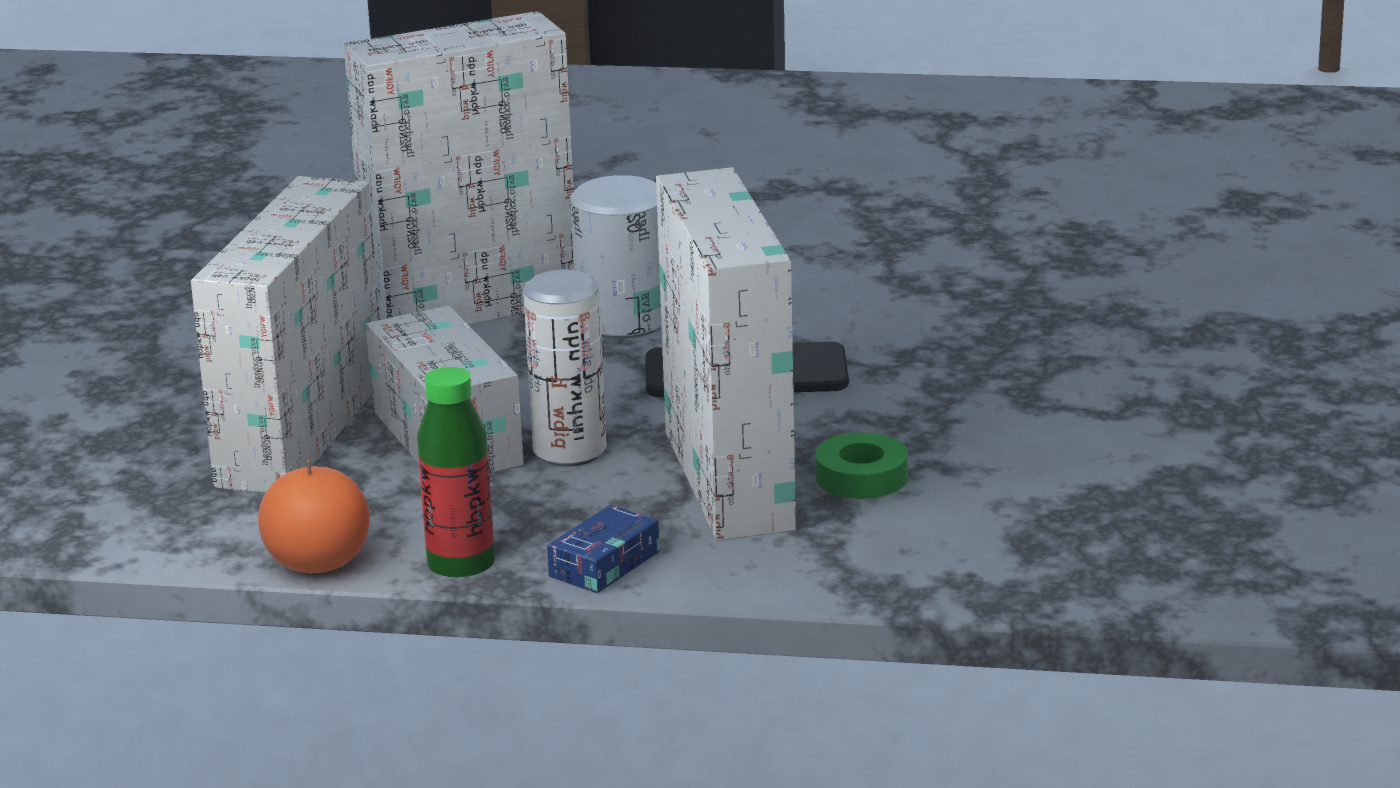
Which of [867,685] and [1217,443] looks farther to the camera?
[867,685]

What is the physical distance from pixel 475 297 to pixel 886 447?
1.342 ft

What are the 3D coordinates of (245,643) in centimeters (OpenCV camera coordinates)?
(-54.7, 30.0, 370.2)

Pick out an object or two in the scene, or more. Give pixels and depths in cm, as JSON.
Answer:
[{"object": "can", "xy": [619, 251], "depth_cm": 235.5}, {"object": "bottle", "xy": [454, 477], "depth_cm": 202.6}]

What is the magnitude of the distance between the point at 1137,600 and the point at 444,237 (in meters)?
0.664

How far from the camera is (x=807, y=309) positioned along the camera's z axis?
7.975ft

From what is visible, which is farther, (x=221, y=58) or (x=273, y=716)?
(x=273, y=716)

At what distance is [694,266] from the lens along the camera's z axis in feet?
6.729

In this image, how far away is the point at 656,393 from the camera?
2294 mm

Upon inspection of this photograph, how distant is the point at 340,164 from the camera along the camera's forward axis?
2740 mm

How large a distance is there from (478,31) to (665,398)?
13.58 inches

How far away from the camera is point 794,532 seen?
210.2 centimetres

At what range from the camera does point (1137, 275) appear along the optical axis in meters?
2.471

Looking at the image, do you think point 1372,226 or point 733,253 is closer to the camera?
point 733,253

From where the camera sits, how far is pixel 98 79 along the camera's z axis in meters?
2.957

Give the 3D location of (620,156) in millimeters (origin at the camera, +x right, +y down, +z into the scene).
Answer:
(-71, -211, 2737)

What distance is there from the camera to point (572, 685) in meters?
3.593

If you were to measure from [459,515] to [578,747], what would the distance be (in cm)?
146.9
